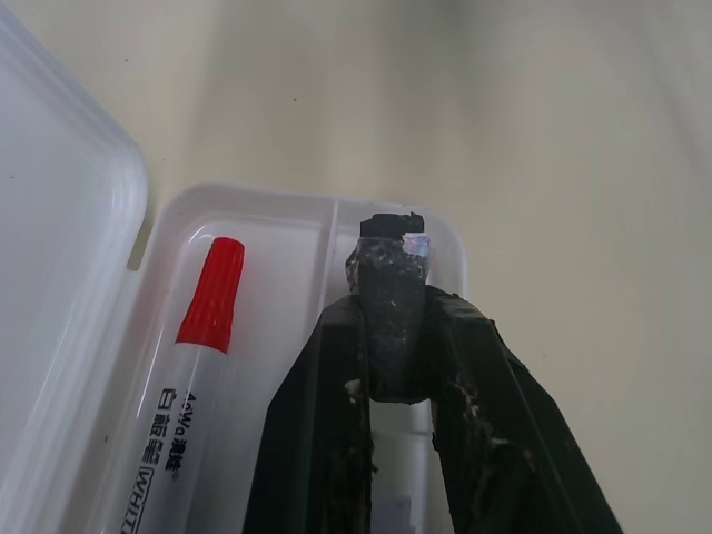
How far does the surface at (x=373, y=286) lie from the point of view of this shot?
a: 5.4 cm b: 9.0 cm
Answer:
b
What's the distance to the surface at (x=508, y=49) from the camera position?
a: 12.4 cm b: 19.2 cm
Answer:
b
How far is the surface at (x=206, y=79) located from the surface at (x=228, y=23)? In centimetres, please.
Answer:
3.4 cm
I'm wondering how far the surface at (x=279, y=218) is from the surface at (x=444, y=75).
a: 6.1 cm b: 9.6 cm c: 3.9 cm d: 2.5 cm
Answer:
b
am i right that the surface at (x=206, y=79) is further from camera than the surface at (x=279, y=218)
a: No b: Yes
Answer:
b
